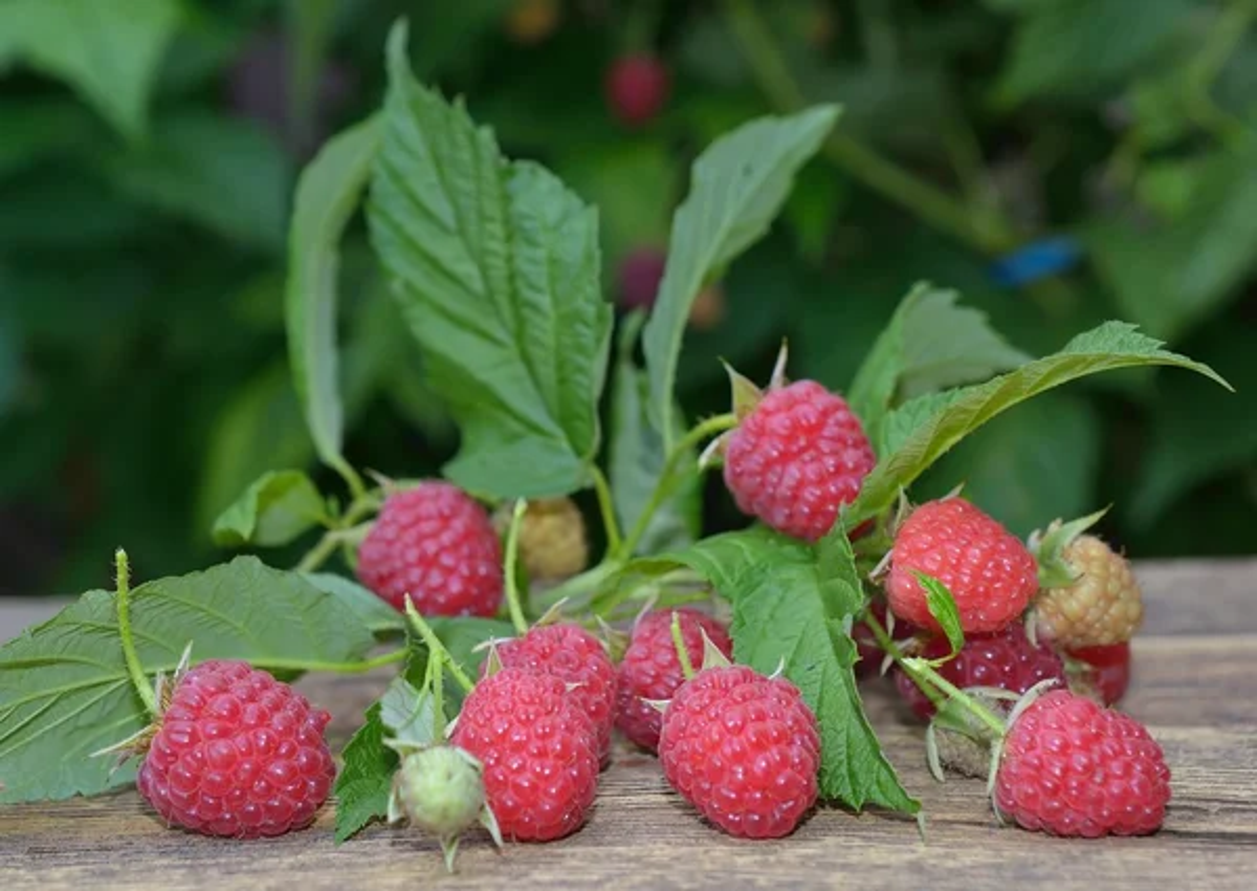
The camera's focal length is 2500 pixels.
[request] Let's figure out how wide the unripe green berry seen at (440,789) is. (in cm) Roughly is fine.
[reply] 1
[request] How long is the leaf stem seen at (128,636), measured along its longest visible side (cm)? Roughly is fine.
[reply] 2
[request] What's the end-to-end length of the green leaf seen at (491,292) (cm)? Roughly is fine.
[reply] 7
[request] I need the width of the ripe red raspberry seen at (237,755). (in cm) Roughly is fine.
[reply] 2
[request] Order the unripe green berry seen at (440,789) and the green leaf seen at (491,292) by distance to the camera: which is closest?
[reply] unripe green berry
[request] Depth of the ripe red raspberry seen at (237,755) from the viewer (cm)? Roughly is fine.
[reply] 29
